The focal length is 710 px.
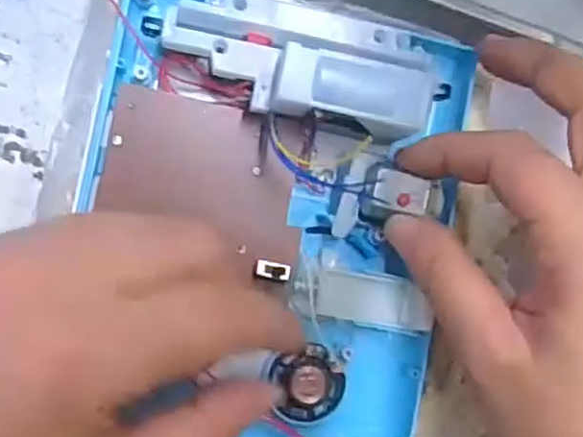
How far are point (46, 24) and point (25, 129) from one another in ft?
0.143

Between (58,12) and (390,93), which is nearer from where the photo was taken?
(390,93)

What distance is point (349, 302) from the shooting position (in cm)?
26.1

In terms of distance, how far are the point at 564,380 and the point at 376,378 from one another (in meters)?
0.078

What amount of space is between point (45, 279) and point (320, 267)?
117 mm

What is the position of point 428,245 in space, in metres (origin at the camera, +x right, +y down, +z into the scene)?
(0.046, 0.009, 0.239)

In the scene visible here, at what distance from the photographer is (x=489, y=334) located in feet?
0.714

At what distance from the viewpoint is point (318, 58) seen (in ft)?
0.754

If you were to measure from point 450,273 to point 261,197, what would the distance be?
7.2cm

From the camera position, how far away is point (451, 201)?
260 millimetres

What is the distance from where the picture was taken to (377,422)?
0.874 feet

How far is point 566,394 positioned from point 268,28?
0.149m

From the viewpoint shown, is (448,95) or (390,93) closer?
(390,93)

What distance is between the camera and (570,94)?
0.234 metres

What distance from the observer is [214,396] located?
0.202 m

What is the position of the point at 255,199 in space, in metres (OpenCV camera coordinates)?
(-0.013, -0.007, 0.259)

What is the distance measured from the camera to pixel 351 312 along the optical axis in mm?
260

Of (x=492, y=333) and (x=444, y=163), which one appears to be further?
(x=444, y=163)

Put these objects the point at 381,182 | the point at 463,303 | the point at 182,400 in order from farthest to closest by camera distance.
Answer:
the point at 381,182, the point at 463,303, the point at 182,400

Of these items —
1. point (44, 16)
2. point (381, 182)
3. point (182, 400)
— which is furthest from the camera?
point (44, 16)

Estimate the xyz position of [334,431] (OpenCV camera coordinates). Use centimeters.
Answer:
(1.6, 7.8, 26.2)

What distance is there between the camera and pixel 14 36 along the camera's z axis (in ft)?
0.927

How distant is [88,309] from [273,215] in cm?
10.5
